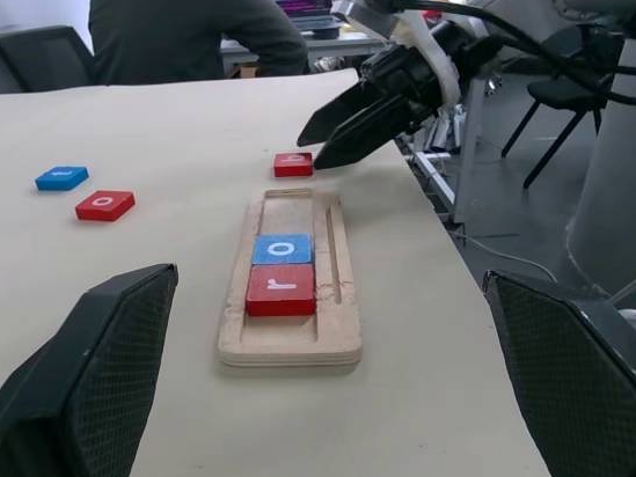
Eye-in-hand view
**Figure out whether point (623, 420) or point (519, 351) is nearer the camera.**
Point (623, 420)

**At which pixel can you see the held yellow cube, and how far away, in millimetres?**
I'd need a view that shows the held yellow cube, and this one doesn't.

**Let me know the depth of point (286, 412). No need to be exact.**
About 160 mm

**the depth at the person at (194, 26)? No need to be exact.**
About 943 mm

